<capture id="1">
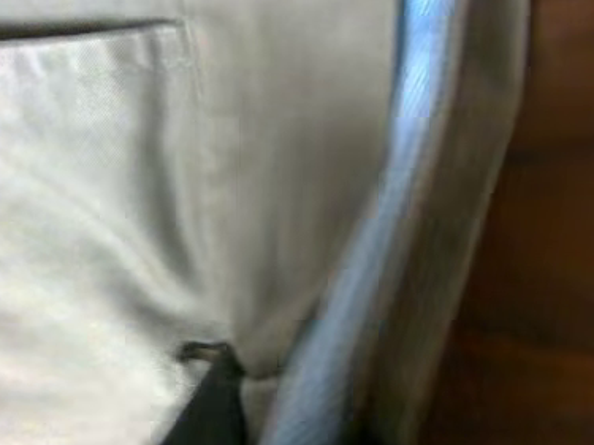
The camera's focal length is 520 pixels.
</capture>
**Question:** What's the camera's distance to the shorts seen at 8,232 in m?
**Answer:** 0.128 m

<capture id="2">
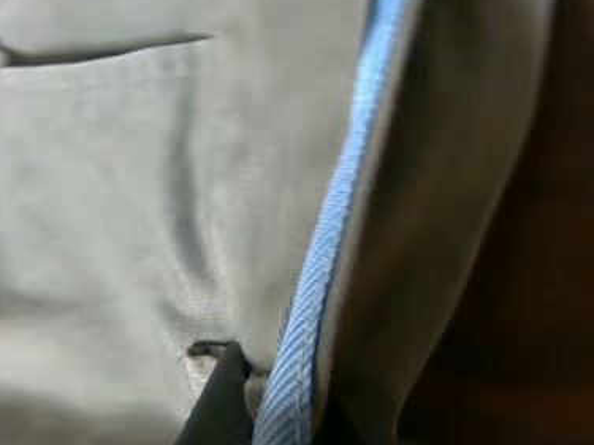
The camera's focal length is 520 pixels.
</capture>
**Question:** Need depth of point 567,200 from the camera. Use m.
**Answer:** 0.107 m

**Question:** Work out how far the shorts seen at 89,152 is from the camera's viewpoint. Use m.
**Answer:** 0.181 m

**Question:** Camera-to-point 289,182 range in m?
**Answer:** 0.141 m

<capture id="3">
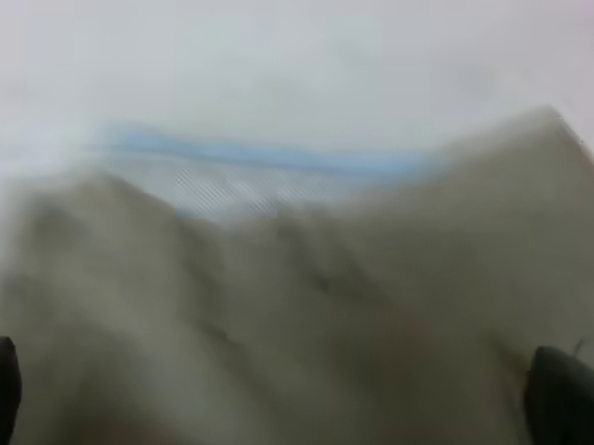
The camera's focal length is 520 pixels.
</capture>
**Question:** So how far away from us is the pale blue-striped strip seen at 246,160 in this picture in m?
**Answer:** 0.256 m

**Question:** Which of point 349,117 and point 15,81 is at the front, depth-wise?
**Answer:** point 15,81

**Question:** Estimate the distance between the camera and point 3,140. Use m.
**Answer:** 0.212 m

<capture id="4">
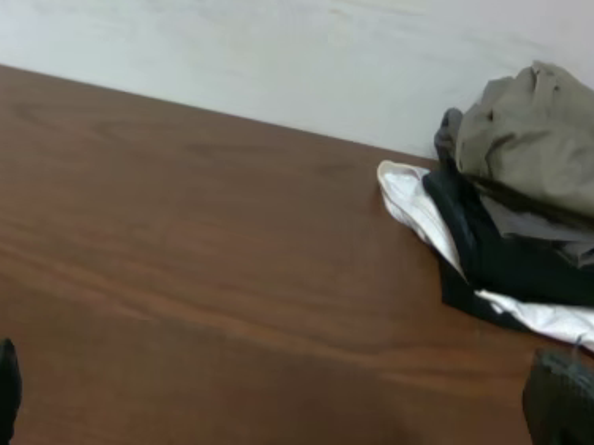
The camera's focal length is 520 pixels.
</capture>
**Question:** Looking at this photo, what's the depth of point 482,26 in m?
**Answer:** 0.537 m

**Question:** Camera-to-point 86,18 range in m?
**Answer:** 0.574 m

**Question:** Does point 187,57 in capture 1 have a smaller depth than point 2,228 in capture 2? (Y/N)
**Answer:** Y

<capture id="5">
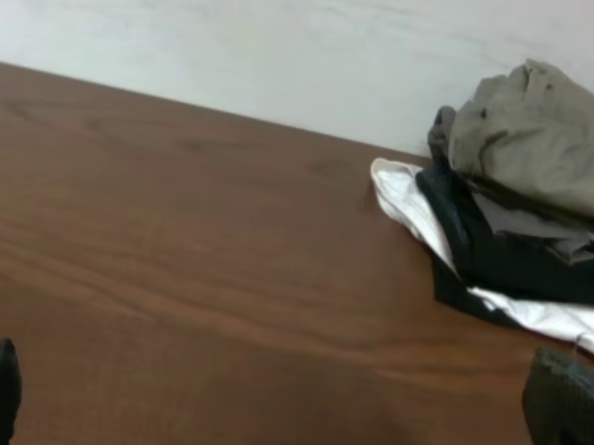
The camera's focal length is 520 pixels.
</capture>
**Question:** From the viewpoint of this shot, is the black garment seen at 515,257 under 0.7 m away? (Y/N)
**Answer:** Y

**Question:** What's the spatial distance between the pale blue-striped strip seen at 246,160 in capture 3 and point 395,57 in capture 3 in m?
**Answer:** 0.088 m

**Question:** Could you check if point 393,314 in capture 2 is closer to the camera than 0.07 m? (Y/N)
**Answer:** N

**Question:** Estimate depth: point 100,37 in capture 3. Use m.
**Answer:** 0.201 m

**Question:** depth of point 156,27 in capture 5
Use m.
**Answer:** 0.570 m

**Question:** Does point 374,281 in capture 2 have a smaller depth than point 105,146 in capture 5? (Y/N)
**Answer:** Y

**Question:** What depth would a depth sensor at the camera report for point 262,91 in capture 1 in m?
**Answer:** 0.109 m

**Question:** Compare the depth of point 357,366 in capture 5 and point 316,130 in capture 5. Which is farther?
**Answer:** point 316,130 in capture 5

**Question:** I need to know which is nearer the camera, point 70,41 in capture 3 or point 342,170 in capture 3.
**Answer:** point 70,41 in capture 3

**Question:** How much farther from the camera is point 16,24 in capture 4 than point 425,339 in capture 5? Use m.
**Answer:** 0.226 m

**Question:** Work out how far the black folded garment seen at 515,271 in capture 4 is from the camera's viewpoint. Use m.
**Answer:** 0.367 m

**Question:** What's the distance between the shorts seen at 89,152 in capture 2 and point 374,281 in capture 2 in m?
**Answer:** 0.118 m

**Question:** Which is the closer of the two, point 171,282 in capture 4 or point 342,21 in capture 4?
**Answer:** point 171,282 in capture 4

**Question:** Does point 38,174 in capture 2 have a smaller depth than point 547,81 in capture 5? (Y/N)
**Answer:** Y

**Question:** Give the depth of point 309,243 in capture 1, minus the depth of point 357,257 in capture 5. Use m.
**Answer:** -0.317 m

